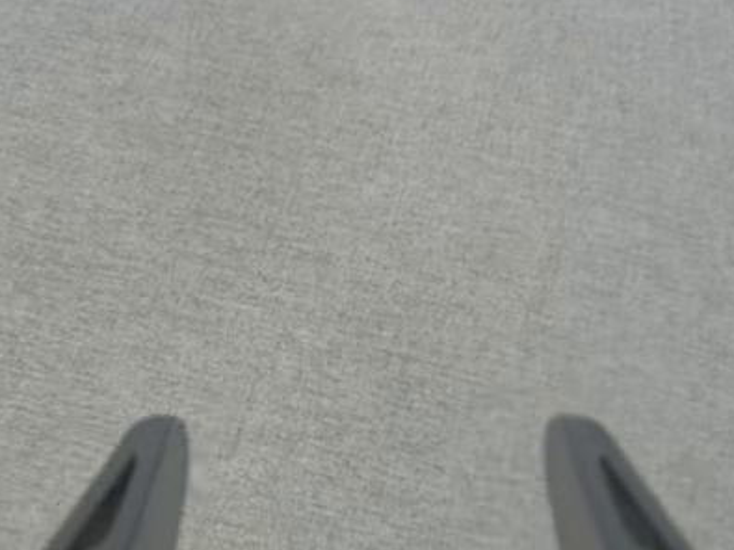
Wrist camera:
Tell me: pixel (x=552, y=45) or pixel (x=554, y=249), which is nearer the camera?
pixel (x=554, y=249)

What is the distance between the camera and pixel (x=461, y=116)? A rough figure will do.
11 in

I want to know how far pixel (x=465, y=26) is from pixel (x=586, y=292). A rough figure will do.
5 in

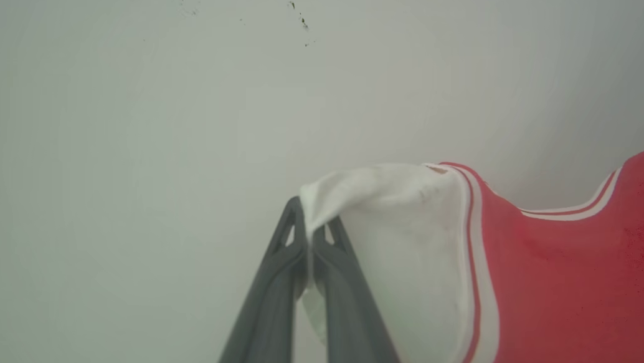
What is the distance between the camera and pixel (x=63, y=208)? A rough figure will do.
12 in

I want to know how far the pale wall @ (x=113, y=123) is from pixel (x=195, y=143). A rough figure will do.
3 in

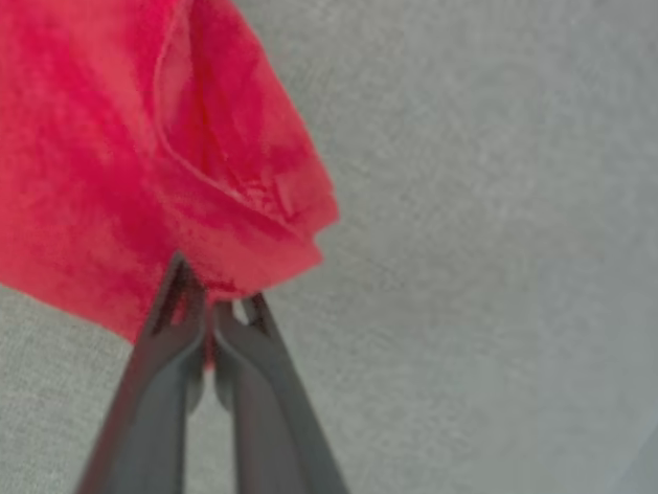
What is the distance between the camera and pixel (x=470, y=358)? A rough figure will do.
9 in

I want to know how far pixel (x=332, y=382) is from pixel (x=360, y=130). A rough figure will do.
4 in

